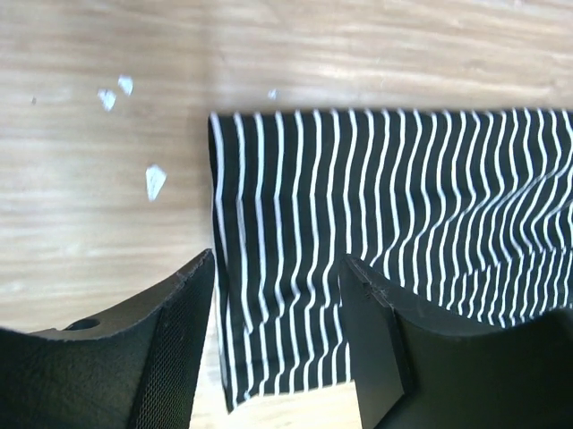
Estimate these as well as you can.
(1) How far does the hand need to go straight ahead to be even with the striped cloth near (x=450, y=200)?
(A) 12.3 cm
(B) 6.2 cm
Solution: (B) 6.2 cm
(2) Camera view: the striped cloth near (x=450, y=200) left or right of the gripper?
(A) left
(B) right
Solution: (B) right
